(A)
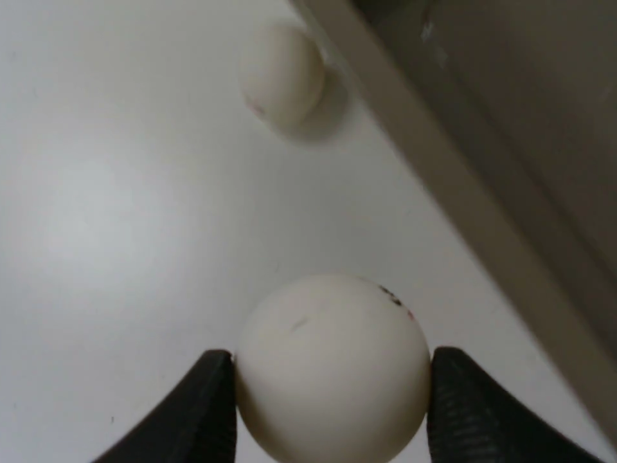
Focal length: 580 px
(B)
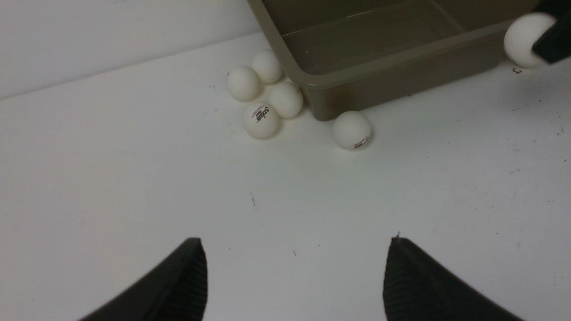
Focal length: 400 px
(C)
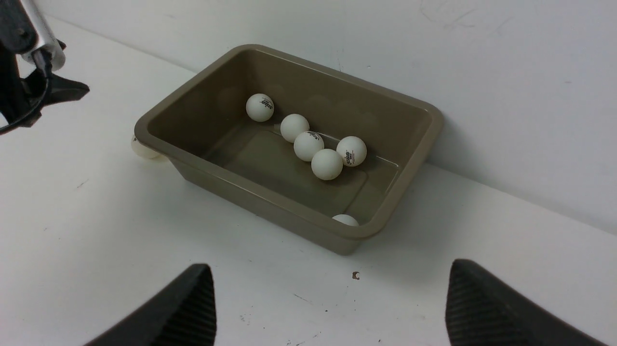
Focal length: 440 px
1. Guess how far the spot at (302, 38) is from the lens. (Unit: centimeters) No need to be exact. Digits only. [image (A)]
25
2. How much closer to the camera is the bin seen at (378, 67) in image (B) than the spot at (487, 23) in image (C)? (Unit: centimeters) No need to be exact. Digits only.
6
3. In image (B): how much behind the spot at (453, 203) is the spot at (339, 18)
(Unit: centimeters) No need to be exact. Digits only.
17
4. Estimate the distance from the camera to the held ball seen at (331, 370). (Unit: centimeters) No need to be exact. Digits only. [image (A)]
11
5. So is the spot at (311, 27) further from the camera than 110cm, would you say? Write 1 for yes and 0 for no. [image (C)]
0
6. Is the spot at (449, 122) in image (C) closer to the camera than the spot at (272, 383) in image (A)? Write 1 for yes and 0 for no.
0
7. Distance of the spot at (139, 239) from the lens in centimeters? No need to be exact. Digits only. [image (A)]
28
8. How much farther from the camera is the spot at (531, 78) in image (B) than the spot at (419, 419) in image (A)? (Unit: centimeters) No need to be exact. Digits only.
38
